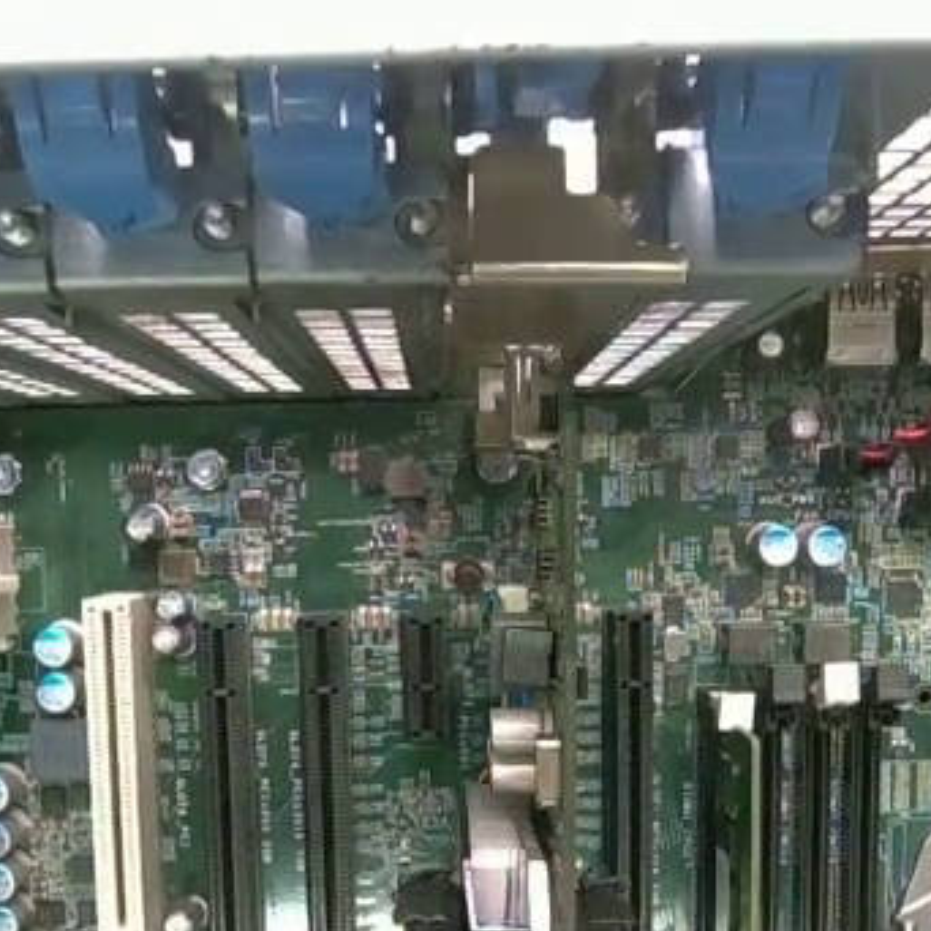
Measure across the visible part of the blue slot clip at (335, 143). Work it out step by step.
Physical span ≈ 1.1 cm
Opposite edges: (254, 153), (381, 138)
Apparent span = √((381 − 254)² + (153 − 138)²) = 128 px
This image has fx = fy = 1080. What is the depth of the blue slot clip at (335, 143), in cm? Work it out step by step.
Distance = focal length × physical span / apparent span = 1080 × 1.1 / 128 = 9.3 cm
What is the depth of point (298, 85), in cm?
9.0
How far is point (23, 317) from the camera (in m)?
0.121
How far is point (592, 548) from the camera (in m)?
0.218
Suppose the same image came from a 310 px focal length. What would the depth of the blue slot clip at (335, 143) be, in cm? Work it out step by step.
Distance = focal length × physical span / apparent span = 310 × 1.1 / 128 = 2.7 cm
